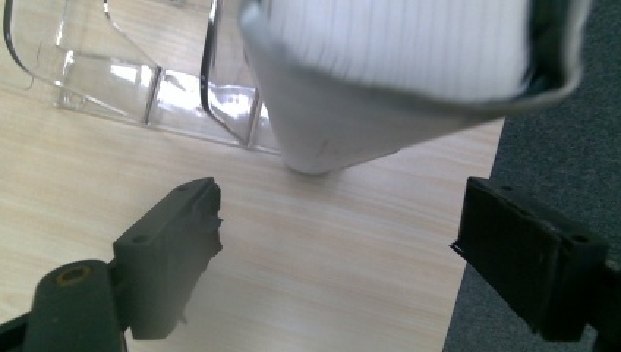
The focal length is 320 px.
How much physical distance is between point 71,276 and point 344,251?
0.667ft

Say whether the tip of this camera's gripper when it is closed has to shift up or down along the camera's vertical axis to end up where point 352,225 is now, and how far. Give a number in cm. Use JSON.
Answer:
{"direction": "down", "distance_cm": 3.2}

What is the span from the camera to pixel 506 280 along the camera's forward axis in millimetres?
78

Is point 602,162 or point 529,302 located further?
point 602,162

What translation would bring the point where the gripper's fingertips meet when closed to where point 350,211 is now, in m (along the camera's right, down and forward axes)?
(0.023, 0.022, 0.136)

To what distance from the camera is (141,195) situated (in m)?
0.248

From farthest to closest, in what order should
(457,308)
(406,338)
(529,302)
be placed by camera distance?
(457,308) → (406,338) → (529,302)

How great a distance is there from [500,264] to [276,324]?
20.4 cm

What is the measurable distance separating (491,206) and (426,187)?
0.564ft

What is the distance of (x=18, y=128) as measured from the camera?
0.248 meters

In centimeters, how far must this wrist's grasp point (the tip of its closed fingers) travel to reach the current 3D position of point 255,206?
14.6

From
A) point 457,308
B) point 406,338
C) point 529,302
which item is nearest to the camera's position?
point 529,302

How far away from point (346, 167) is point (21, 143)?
256mm

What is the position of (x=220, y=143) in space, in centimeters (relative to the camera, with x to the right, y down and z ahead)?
(-7.0, -2.5, 24.9)

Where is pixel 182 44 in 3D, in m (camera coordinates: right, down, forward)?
(-0.101, -0.104, 0.251)

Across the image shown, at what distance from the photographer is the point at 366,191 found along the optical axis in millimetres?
249

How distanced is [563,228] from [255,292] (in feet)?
0.717

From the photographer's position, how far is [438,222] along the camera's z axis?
0.249 meters

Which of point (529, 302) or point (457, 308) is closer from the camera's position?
point (529, 302)

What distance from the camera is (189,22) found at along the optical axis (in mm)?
251

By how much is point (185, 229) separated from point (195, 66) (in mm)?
208

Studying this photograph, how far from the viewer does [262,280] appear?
24.6cm

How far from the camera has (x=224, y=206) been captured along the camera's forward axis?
0.813 feet

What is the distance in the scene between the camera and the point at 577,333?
0.067 meters

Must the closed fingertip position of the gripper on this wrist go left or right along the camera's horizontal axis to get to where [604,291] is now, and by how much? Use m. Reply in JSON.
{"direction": "right", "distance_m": 0.049}

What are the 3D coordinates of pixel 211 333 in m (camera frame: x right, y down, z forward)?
(-0.076, 0.122, 0.245)

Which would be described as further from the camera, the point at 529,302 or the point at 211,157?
the point at 211,157
